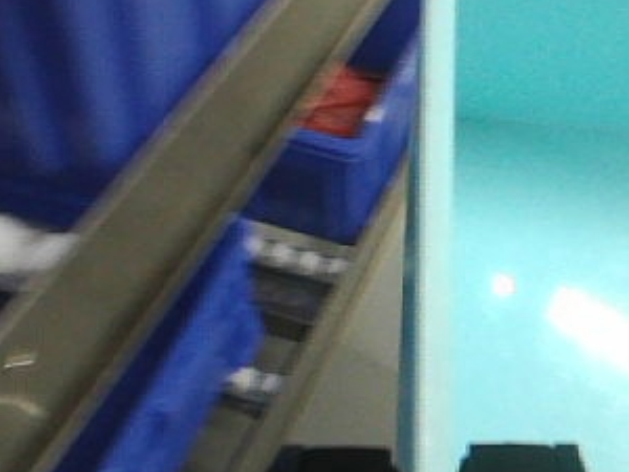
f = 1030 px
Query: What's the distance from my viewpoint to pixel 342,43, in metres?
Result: 0.718 m.
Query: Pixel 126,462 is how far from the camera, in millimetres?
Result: 833 mm.
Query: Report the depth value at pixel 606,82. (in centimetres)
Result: 23.9 cm.
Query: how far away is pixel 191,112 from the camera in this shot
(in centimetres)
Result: 53.8 cm.
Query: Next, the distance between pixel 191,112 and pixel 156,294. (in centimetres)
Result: 9.9 cm.
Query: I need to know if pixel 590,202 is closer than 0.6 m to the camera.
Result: Yep.
